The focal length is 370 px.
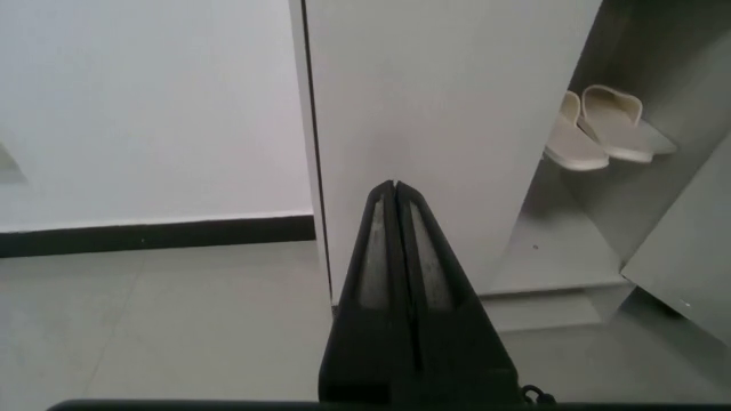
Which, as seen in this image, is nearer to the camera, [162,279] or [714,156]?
[714,156]

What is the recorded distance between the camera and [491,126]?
36.8 cm

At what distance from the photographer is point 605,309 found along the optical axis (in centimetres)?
66.3

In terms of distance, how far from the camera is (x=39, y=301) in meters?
0.716

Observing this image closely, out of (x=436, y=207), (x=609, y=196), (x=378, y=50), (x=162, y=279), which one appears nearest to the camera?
(x=378, y=50)

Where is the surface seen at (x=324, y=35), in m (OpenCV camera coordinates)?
(-0.030, -0.134, 0.289)

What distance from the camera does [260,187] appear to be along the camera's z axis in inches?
28.90

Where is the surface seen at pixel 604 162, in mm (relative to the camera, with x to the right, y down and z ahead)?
(287, -57, 447)

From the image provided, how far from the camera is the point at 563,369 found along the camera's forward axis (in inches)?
25.21

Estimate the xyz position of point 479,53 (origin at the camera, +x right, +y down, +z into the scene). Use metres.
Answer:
(0.097, -0.133, 0.316)

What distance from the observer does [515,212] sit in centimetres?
45.6

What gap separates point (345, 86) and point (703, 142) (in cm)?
46.4

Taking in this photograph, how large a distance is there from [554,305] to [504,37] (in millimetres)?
554

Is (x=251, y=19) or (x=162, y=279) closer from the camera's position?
(x=251, y=19)

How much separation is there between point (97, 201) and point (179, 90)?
1.014 ft

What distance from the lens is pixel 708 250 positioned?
1.579ft

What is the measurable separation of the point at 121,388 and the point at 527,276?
0.679 m

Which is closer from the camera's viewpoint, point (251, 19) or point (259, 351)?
point (251, 19)

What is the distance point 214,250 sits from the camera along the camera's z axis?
0.800 meters

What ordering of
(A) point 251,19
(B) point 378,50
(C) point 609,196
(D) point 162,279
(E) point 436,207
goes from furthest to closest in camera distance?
1. (D) point 162,279
2. (C) point 609,196
3. (A) point 251,19
4. (E) point 436,207
5. (B) point 378,50

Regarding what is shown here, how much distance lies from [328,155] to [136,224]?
1.930 feet

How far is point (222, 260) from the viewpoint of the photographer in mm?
783

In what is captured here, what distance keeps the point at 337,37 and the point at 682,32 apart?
0.490 meters
